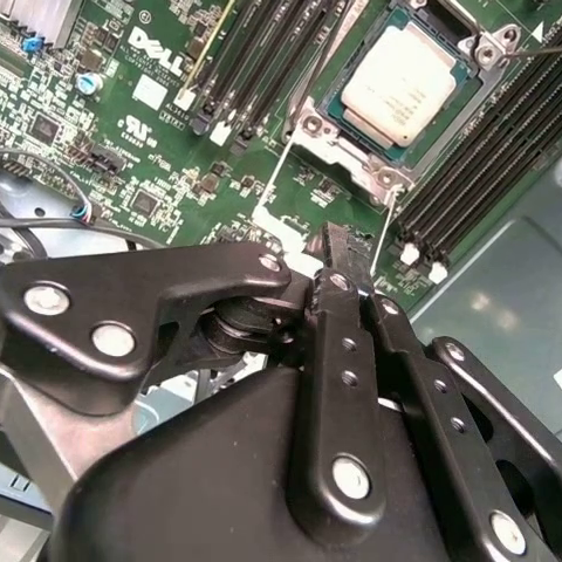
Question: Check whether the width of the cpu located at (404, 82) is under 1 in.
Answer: No

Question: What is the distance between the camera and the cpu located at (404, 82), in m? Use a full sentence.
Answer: Relative to the camera, the cpu located at (404, 82) sits at a depth of 0.21 m.

